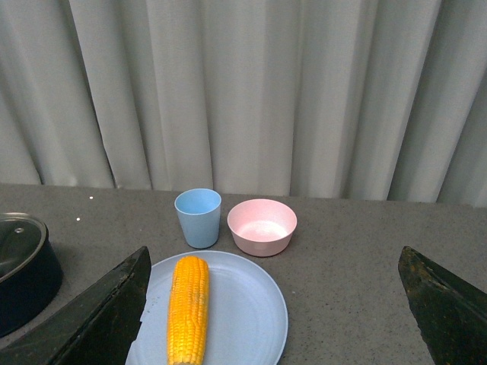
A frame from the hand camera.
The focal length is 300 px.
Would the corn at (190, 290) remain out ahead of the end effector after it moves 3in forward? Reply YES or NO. YES
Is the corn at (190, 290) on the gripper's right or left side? left
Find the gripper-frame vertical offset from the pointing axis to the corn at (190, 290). down 9.5in
